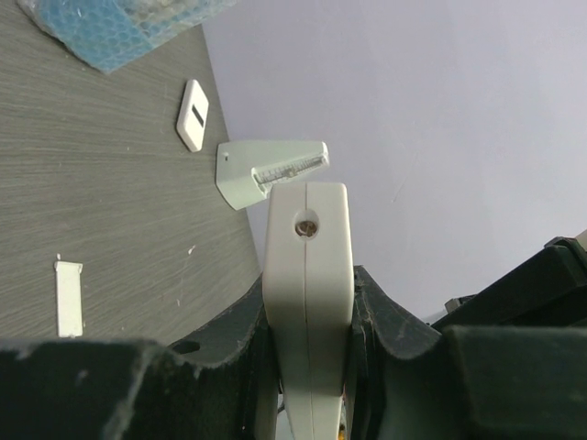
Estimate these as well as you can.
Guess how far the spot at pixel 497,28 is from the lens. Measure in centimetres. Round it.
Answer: approx. 76 centimetres
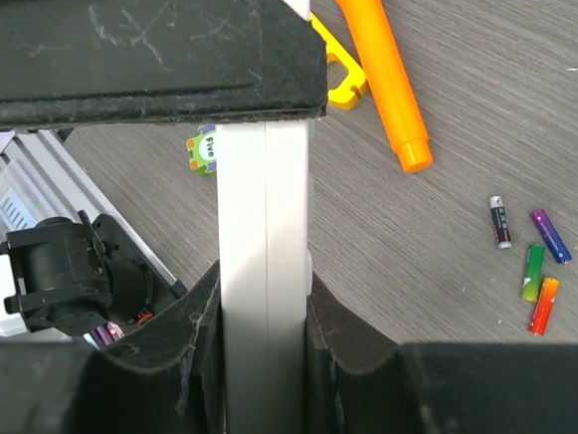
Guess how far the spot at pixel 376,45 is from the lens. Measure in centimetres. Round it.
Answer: approx. 38 centimetres
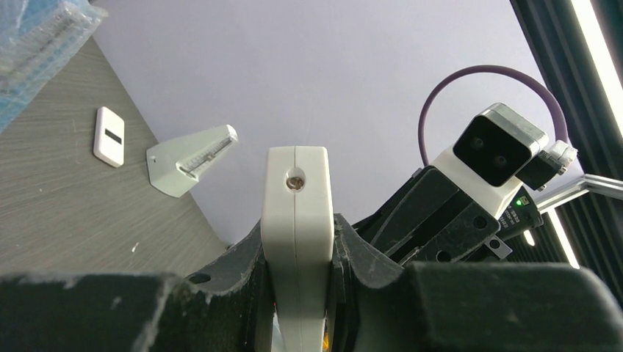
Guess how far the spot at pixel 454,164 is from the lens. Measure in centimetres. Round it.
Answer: approx. 22 centimetres
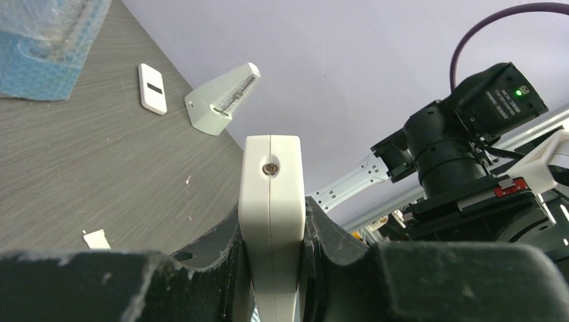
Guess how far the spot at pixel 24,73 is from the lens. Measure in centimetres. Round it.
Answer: approx. 37 centimetres
